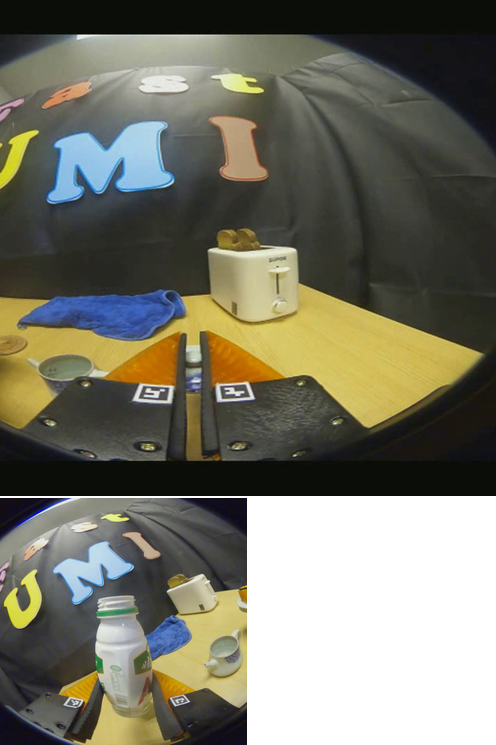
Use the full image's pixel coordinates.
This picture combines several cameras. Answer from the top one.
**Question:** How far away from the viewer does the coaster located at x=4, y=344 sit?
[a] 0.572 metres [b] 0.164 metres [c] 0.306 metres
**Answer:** b

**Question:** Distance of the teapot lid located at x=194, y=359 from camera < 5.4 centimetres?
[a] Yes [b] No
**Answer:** b

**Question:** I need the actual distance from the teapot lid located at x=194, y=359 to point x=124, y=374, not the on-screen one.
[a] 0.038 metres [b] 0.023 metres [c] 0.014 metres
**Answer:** a

